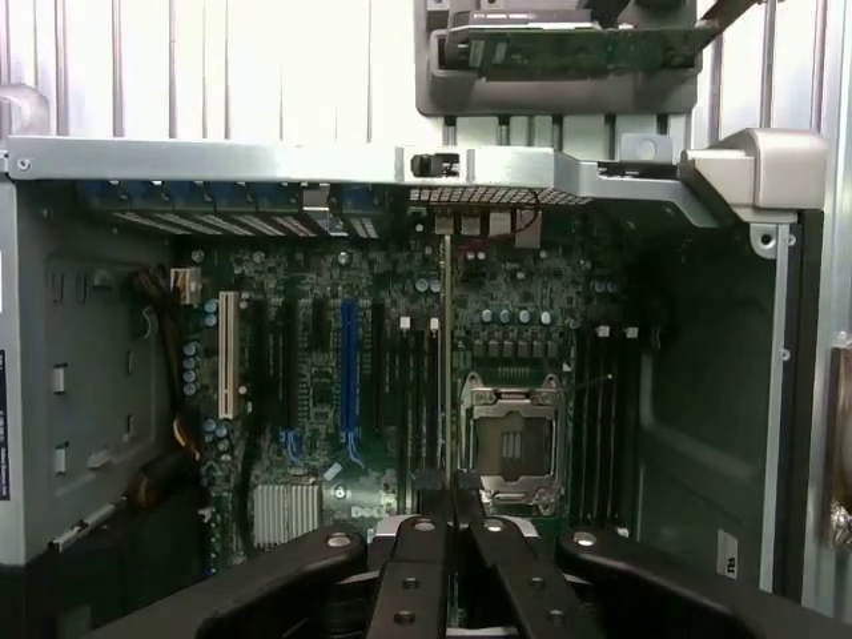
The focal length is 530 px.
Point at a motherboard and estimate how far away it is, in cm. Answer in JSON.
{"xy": [353, 365], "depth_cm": 36.8}
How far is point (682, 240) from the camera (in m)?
0.311
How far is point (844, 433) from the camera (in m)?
0.401
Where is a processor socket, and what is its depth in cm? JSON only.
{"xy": [513, 425], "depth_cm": 37.3}
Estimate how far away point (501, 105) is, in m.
0.379
